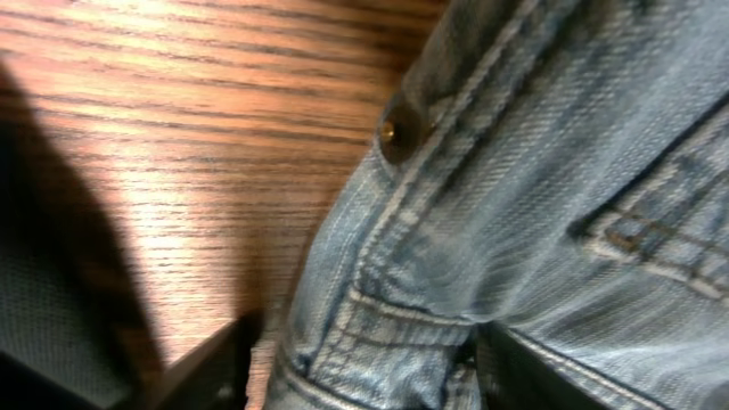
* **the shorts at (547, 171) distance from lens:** 73 mm
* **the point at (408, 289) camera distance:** 83 mm
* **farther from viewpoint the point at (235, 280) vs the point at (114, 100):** the point at (235, 280)
